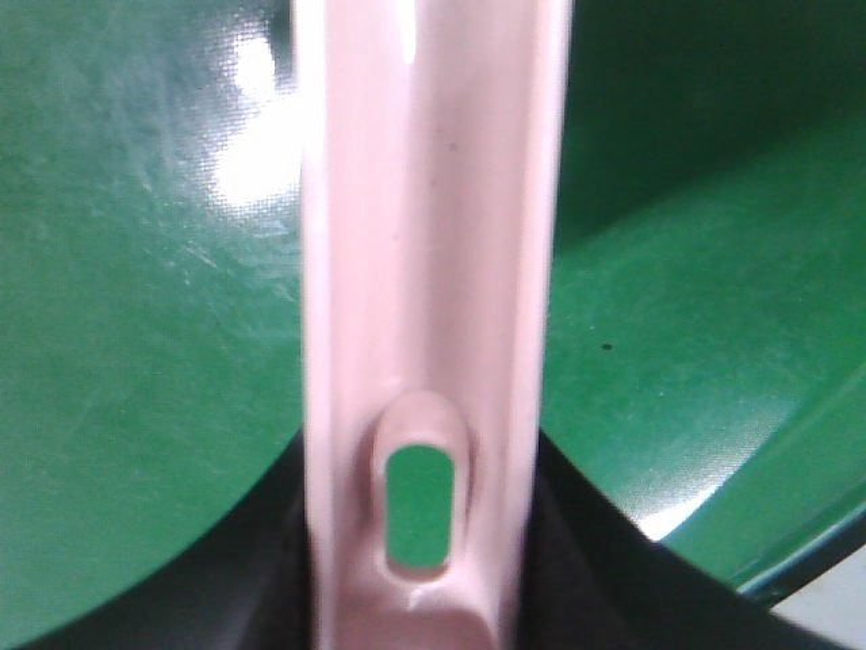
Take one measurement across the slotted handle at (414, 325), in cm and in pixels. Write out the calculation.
True span ≈ 3.5 cm
Edges: (305, 325), (544, 325)
Span in pixels = 544 - 305 = 239 px
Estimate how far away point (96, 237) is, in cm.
18.0
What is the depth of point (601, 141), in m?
0.155
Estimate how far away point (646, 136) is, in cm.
15.4
